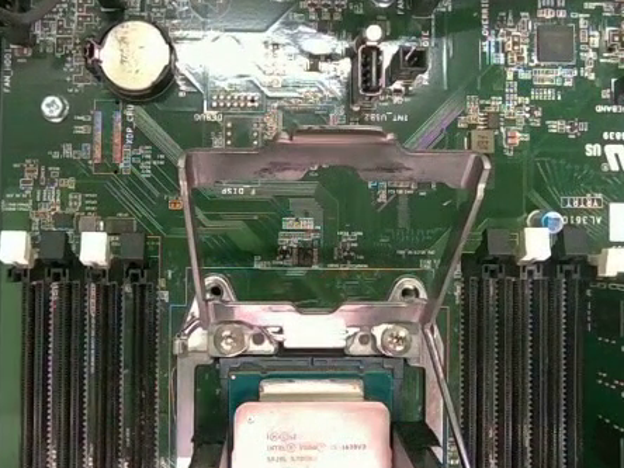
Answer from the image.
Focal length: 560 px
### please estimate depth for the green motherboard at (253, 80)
Its depth is about 16.1 cm.

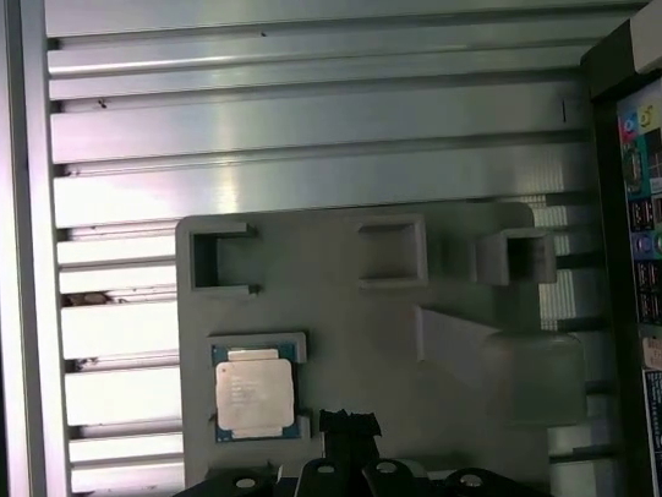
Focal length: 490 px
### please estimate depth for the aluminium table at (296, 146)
Its depth is about 29.8 cm.

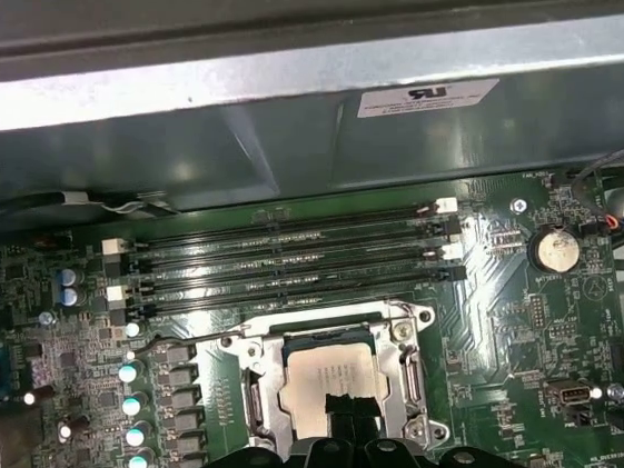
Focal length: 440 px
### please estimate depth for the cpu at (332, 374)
Its depth is about 19.8 cm.

